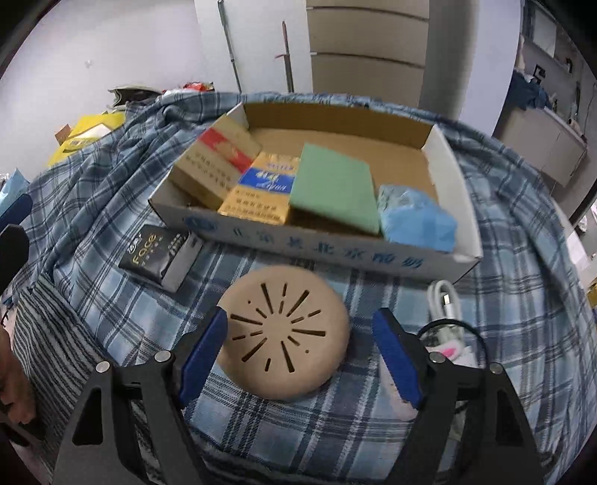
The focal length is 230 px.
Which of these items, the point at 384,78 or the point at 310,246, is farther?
the point at 384,78

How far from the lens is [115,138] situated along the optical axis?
0.294 m

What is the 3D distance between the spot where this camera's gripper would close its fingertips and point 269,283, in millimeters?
25

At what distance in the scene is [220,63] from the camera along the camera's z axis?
1.248m

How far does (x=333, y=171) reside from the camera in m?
0.186

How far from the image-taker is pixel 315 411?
0.351ft

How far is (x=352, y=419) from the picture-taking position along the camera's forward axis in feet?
0.336

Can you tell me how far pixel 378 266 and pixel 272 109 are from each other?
0.739ft

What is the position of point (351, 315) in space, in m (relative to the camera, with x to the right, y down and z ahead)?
(0.034, 0.042, 0.139)

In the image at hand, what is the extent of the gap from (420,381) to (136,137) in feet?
1.418

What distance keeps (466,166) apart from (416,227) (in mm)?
198

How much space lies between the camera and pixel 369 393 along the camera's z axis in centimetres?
11.0

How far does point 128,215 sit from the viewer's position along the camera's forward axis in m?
0.209

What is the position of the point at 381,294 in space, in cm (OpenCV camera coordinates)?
(5.6, 3.0, 14.4)

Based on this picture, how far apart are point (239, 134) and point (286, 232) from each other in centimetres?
13.2

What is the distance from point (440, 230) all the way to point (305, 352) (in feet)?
0.331

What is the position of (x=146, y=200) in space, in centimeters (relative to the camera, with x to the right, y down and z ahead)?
(-17.7, -5.6, 22.2)

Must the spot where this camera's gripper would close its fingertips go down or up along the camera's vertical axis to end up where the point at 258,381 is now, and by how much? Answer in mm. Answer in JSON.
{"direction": "down", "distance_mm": 32}

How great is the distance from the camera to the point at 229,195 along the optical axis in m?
0.170

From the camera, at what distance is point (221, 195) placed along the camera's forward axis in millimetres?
172

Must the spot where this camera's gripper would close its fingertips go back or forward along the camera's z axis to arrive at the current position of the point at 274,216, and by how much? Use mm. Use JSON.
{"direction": "forward", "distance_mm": 28}

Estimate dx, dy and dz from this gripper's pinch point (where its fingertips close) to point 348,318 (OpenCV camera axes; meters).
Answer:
(0.028, 0.003, -0.004)

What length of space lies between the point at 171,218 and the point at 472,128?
367mm

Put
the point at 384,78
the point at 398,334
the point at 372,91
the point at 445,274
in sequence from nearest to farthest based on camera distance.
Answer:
the point at 398,334 < the point at 445,274 < the point at 384,78 < the point at 372,91

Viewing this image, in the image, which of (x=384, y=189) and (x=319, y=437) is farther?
(x=384, y=189)

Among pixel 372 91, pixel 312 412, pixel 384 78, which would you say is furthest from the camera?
pixel 372 91

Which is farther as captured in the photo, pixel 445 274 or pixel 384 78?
pixel 384 78
